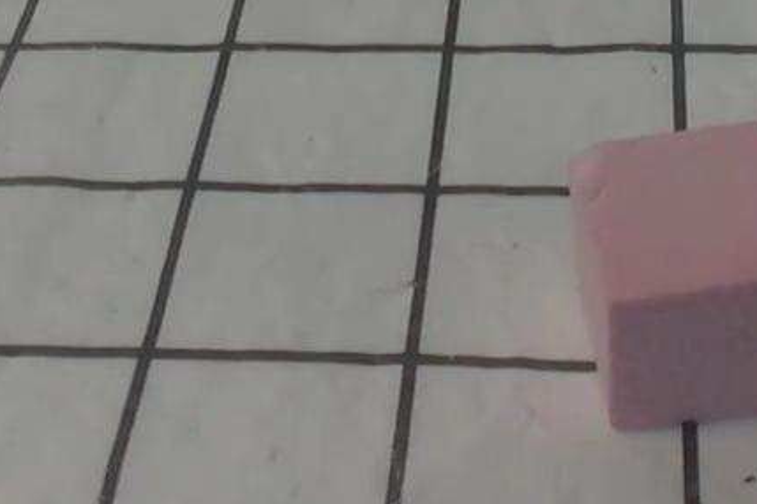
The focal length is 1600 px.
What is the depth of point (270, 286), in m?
0.30
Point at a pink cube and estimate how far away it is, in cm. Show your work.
Position in the image: (696, 228)
Edges: (684, 133), (722, 416)
Size in pixels = √((722 − 684)² + (416 − 133)²) = 286 px
True size ≈ 4.7 cm
Distance = focal length × true size ÷ size in pixels = 1600 × 4.7 ÷ 286 = 26.3 cm
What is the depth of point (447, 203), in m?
0.31
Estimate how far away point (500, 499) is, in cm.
26.2
